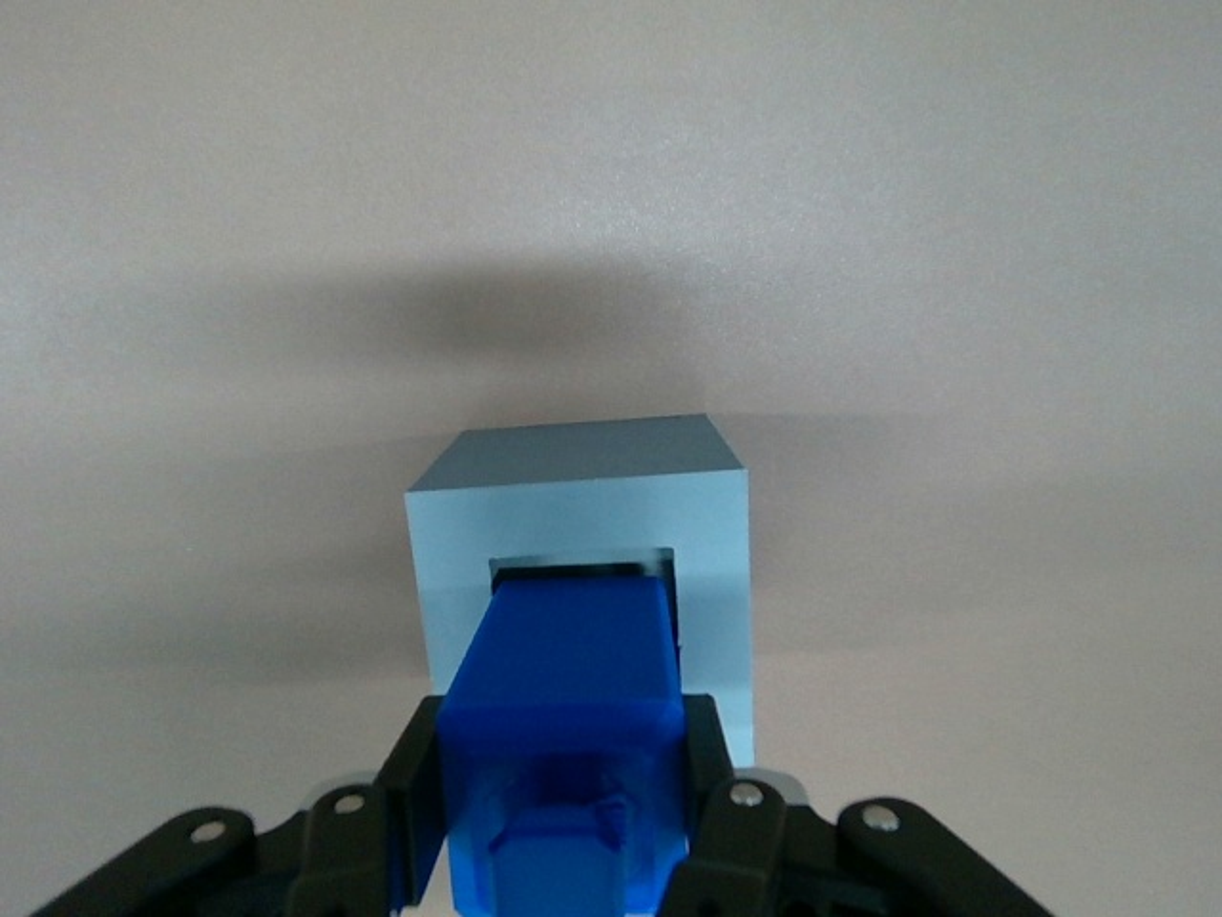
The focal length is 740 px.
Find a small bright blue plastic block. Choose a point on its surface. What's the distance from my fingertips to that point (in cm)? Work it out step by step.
Where the fingertips would meet: pixel (573, 712), depth ≈ 15.5 cm
Small bright blue plastic block: pixel (562, 726), depth ≈ 13.1 cm
Forward = object depth − fingertip depth = 13.1 − 15.5 = -2.4 cm
Right of the fingertips ≈ 0.0 cm
Down from the fingertips ≈ -0.6 cm
Straight-line distance = √(forward² + right² + down²) = √((-2.4)² + 0.0² + (-0.6)²) = 2.5 cm
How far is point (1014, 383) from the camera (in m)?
0.272
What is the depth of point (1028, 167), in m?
0.256
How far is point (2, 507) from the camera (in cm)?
27.3
